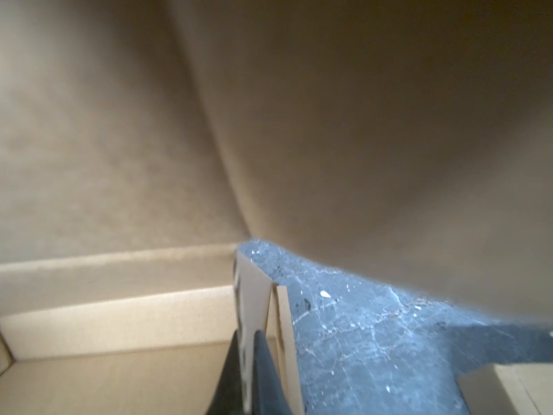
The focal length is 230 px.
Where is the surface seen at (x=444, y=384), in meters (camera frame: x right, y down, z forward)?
(0.118, 0.117, 0.180)

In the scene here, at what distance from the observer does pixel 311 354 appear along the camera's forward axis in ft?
0.646

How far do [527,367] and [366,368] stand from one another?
88mm

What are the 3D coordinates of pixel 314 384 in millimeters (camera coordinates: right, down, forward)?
(28, 128, 184)

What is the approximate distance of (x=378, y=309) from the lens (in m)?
0.215

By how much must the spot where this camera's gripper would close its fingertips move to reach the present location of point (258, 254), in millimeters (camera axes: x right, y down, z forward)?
(-10, -2, 166)

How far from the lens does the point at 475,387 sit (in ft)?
0.525

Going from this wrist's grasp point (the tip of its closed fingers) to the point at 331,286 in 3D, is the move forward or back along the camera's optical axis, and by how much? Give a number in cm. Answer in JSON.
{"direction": "forward", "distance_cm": 13.7}

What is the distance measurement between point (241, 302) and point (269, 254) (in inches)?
6.93

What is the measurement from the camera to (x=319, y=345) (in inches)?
7.88

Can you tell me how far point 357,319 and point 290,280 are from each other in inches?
2.60

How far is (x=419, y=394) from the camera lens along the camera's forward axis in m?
0.177

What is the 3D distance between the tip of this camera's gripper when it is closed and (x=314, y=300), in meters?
0.142

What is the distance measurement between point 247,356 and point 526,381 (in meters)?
0.158

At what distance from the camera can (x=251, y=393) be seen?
0.063 metres

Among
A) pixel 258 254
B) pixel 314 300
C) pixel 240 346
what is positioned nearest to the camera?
pixel 240 346

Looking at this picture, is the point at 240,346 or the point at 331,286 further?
the point at 331,286

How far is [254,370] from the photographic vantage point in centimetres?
7.0

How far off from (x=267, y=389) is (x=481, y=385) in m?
0.162

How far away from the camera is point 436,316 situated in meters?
0.209

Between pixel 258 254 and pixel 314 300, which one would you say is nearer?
pixel 314 300

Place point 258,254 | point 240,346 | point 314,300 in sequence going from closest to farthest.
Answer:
point 240,346 < point 314,300 < point 258,254

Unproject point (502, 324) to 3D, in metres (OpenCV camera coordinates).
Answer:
(0.172, 0.084, 0.202)

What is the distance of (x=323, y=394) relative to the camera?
0.180 metres

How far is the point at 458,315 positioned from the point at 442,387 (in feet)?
0.181
